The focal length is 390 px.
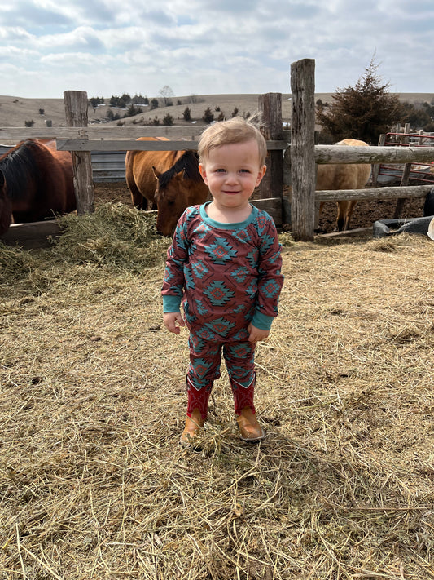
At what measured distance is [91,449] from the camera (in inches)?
73.2

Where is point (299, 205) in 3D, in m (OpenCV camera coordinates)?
(1.18, -1.20, 5.54)

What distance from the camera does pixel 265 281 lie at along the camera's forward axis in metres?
1.61

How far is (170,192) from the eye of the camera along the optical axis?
17.1ft

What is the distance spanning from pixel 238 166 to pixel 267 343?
1.61 metres

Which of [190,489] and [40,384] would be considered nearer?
[190,489]

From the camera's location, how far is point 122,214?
5426 millimetres

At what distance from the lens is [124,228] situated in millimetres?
5270

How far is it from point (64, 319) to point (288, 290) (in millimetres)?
2072

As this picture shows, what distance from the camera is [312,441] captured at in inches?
74.4

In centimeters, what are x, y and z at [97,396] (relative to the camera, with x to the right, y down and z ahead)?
(-70, 62, 227)

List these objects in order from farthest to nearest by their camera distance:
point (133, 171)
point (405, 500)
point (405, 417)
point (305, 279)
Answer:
point (133, 171) > point (305, 279) > point (405, 417) > point (405, 500)

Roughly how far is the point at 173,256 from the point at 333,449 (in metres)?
1.18

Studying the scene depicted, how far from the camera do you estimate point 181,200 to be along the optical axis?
5.27 m

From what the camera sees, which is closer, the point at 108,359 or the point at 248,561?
the point at 248,561

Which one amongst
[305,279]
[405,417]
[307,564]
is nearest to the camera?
[307,564]

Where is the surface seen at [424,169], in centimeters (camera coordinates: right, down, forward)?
(572, -332, 1066)

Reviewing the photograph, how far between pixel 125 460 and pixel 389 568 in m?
1.11

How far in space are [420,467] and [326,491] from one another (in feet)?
1.51

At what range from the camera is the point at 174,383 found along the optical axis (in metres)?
2.39

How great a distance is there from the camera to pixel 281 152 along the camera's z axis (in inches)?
229

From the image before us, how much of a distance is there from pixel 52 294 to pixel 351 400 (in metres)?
2.94

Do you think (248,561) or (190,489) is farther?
(190,489)
